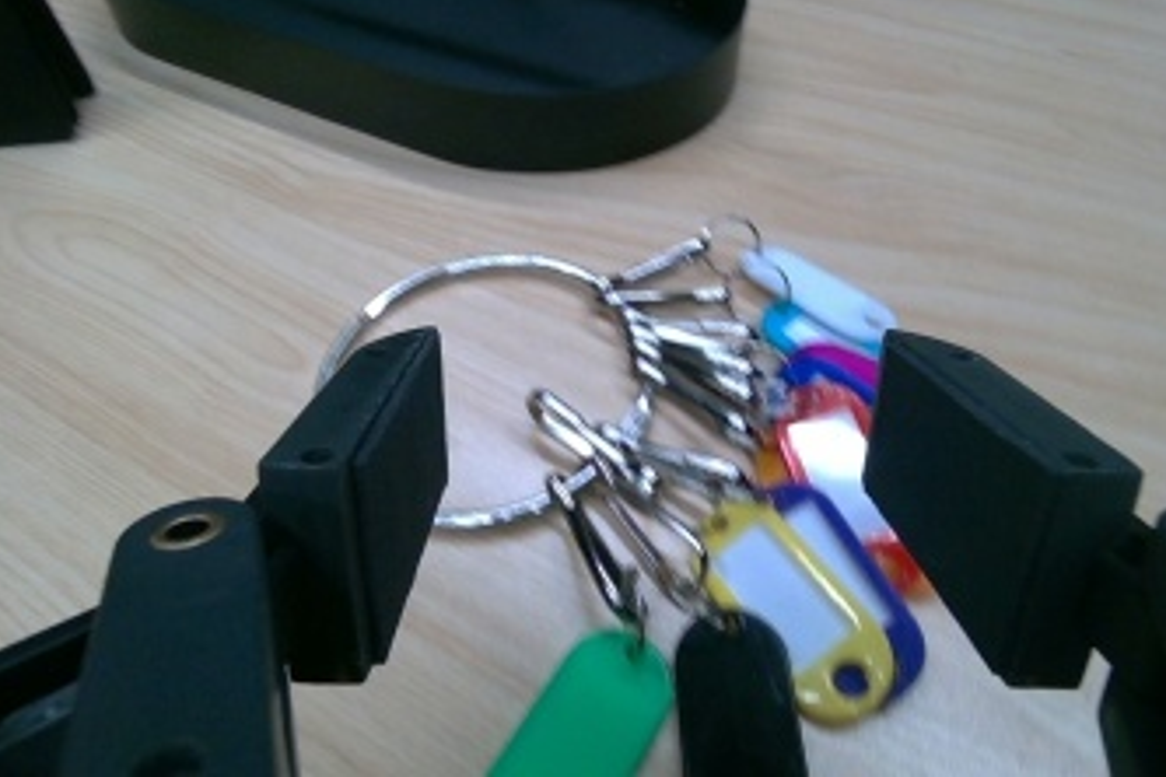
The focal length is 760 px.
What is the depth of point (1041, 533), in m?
0.072
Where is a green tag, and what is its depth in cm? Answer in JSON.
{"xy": [586, 733], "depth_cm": 13.5}
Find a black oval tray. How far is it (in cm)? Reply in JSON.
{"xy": [519, 54], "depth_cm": 30.9}
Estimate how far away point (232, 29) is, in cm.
27.2
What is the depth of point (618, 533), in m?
0.165
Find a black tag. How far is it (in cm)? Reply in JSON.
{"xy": [737, 698], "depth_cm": 13.7}
